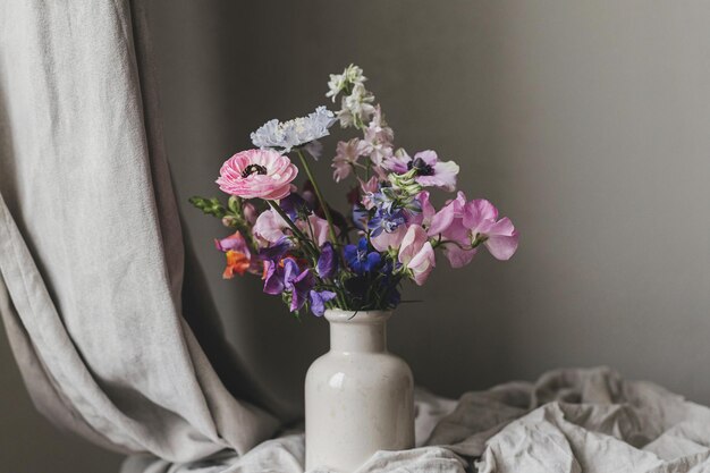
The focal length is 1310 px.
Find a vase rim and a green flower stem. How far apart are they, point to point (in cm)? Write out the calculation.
Vase rim: pixel (356, 315), depth ≈ 93.7 cm
Green flower stem: pixel (319, 197), depth ≈ 94.5 cm
Difference across the image ≈ 8.9 cm
Depth difference = 94.5 - 93.7 = 0.8 cm
Total distance = √(difference across the image² + depth difference²) = √(8.9² + 0.8²) = 8.9 cm
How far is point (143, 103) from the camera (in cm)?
97.2
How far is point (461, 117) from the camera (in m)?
1.232
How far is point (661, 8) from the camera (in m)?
1.182
